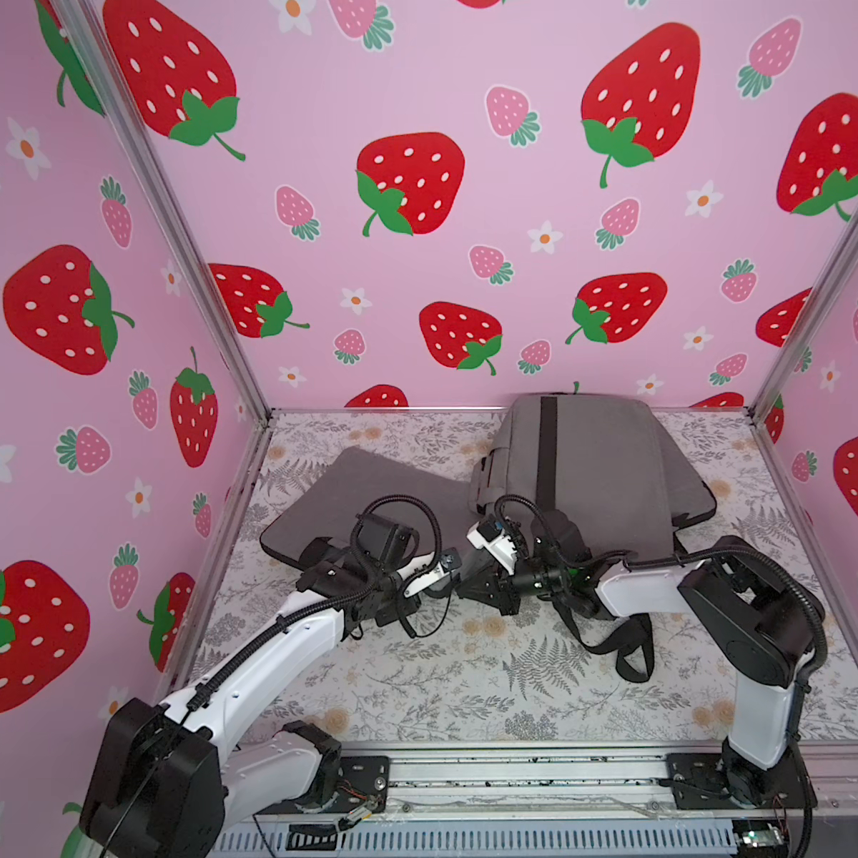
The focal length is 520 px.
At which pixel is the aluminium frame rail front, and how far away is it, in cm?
(609, 799), 74.4 cm
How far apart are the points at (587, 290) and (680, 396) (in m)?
0.385
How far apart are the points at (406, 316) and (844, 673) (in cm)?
102.3
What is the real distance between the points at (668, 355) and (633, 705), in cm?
72.9
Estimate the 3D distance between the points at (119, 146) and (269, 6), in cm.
31.3
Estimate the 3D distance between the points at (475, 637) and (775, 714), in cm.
46.5
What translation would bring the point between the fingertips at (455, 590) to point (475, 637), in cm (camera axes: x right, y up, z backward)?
3.2, -9.1, -4.0
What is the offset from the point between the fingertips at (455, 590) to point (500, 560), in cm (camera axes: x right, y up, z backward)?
7.2, 6.0, 5.5
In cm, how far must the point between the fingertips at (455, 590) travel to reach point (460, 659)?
12.2
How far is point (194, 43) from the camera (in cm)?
73.2
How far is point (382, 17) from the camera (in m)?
0.715
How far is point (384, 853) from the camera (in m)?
0.710
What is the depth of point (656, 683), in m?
0.846
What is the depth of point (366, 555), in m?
0.651
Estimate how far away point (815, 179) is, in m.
0.880
